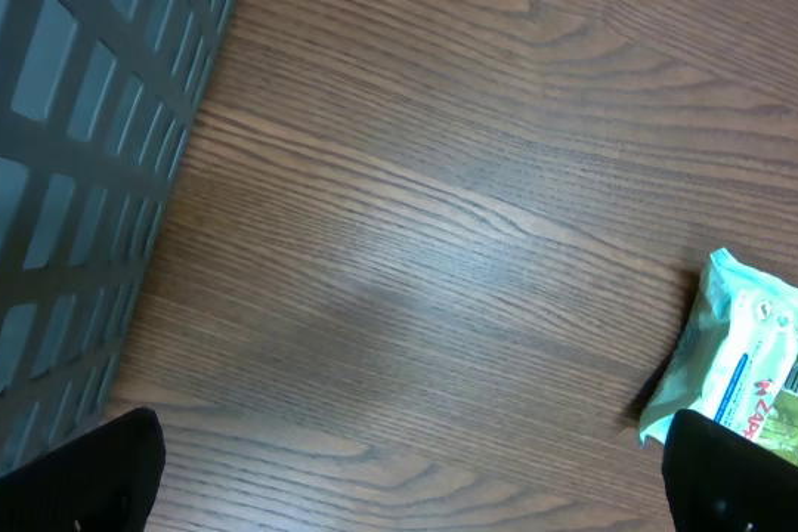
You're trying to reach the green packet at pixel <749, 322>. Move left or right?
Easy: right.

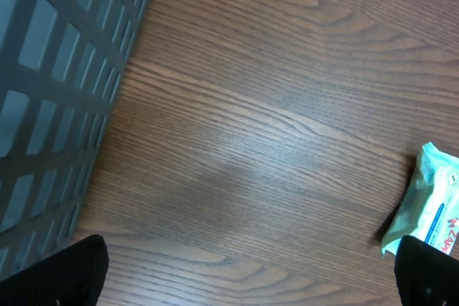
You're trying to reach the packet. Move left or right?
Easy: right.

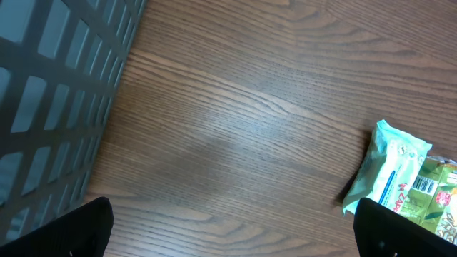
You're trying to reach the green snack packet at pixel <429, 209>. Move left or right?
Easy: right.

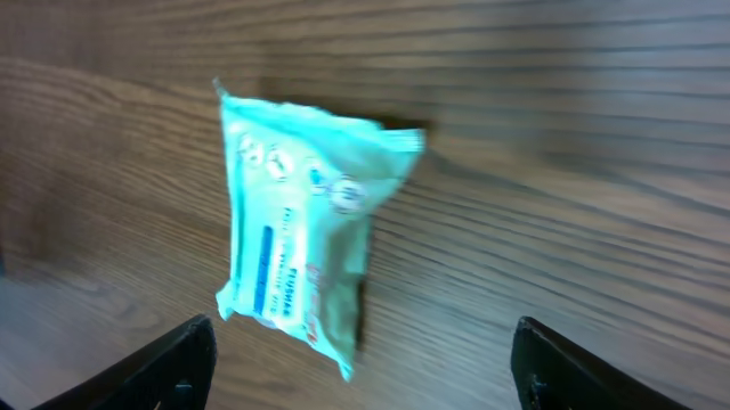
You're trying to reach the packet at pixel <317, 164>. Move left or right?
Easy: left.

